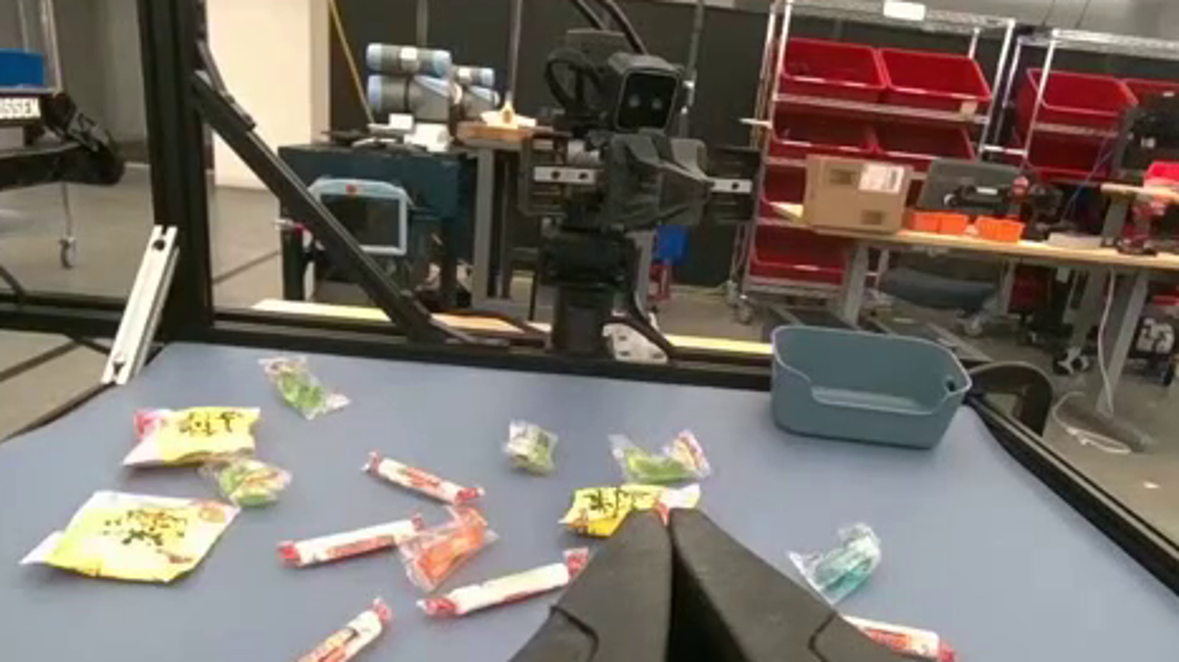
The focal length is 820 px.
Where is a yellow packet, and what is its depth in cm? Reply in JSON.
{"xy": [188, 435], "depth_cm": 51.6}
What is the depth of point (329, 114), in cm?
464.5
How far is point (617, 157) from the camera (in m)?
0.547
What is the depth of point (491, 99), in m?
2.890
